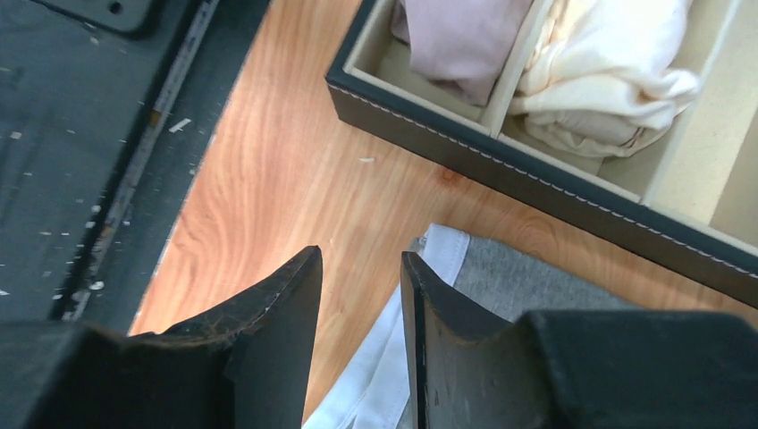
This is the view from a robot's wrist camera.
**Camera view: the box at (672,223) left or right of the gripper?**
Right.

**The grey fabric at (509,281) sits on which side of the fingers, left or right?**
Right.

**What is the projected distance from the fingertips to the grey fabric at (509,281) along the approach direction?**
0.9 cm.

